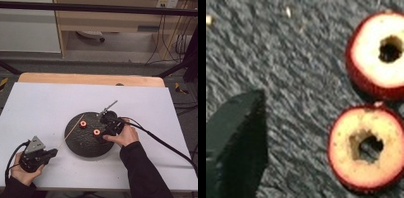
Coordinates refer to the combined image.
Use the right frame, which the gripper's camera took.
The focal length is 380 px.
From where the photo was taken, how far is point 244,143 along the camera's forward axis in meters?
0.085

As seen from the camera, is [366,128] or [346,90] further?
[346,90]

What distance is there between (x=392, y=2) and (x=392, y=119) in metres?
0.052

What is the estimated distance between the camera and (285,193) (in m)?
0.142

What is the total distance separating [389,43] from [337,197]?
5.9cm

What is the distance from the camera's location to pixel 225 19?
0.523ft

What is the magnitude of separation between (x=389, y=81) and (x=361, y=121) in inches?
0.64

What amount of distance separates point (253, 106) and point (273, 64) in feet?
0.206

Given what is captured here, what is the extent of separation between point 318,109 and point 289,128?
1.4 cm

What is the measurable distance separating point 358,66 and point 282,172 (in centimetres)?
5.0

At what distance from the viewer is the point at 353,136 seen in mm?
128

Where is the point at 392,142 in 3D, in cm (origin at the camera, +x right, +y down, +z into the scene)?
(2.9, 1.4, 12.2)

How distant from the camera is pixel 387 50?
135 millimetres

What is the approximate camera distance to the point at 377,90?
0.129m

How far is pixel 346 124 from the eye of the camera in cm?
12.7

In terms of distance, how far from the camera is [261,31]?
15.7 cm

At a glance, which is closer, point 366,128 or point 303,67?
point 366,128

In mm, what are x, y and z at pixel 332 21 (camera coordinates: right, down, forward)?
(12, -32, 152)

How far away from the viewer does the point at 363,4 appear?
0.491ft

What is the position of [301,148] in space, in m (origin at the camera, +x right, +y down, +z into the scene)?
(-0.001, 0.019, 0.146)
